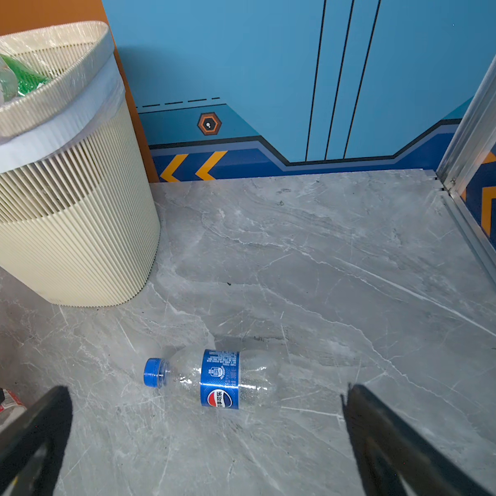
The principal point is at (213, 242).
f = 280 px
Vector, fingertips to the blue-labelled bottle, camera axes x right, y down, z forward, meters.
(0.027, 0.089, 0.204)

